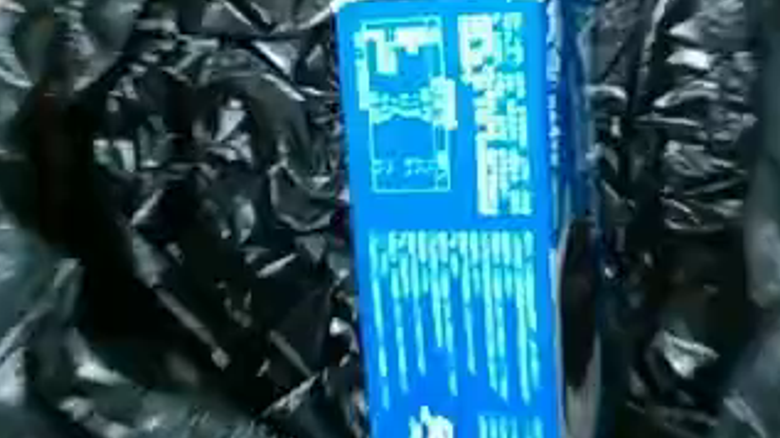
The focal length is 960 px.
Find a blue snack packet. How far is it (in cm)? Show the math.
Pixel: (463, 296)
Endpoints: (360, 321), (562, 321)
Size in the image = 562 − 360 = 202 px
Physical size ≈ 5.4 cm
Depth = focal length × physical size ÷ size in the image = 960 × 5.4 ÷ 202 = 25.7 cm
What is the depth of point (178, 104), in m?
0.316
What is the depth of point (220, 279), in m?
0.321
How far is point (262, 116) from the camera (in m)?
0.312
